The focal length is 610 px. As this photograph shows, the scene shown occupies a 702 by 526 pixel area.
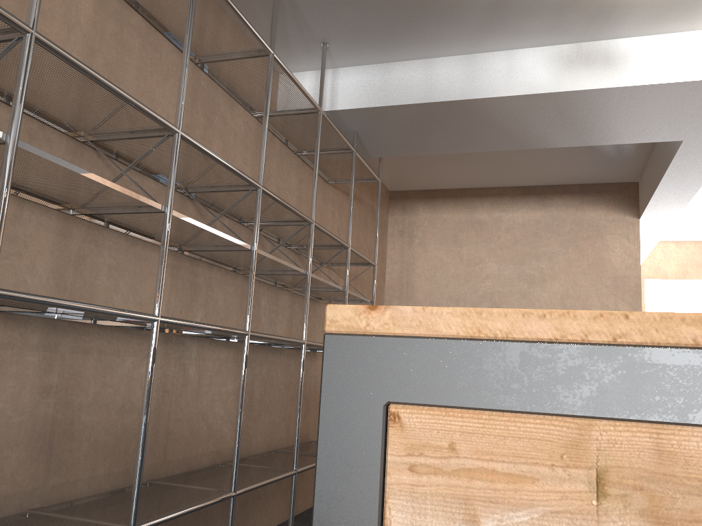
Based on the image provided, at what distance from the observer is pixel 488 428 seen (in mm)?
451

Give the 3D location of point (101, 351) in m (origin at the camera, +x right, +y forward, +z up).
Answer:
(-0.85, 2.06, -0.30)

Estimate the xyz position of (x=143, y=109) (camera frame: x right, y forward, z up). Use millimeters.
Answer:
(-574, 1683, 423)

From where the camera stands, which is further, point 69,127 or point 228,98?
point 228,98

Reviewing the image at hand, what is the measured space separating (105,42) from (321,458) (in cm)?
201

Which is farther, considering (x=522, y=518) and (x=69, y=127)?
(x=69, y=127)

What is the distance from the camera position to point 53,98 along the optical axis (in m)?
1.68

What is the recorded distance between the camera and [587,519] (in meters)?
0.42

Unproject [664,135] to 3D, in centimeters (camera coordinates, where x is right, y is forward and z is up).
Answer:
(173, 335, 69)

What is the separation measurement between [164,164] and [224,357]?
40.8 inches

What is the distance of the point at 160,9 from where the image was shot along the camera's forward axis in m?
2.23

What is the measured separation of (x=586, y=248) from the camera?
5128 mm

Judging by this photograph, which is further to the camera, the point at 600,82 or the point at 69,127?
the point at 600,82

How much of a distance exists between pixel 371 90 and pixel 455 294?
2.61 m

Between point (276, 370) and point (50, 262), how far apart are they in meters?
1.72

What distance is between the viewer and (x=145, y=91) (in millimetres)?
2284

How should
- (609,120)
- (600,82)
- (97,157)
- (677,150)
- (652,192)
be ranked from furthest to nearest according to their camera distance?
(652,192) > (677,150) > (609,120) > (600,82) > (97,157)

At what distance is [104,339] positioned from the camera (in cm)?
207

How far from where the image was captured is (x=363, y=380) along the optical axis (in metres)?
0.49

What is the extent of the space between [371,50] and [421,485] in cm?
293

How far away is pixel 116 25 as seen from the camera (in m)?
2.13

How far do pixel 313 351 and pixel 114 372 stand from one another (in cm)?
186

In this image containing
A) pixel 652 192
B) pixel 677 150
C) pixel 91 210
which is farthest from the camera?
pixel 652 192
